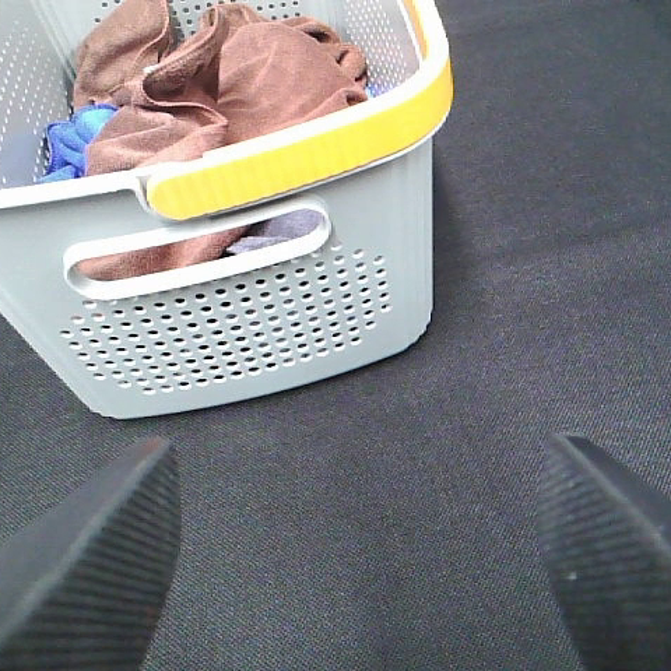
1. What left-right and up-down translation of the end effector aligns it with the blue cloth at [69, 139], leaving depth alone? (Unit: m)
left 0.195 metres, up 0.008 metres
2. Say whether the basket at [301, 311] is less than 0.6 metres from the pincer tips. Return a boolean.
true
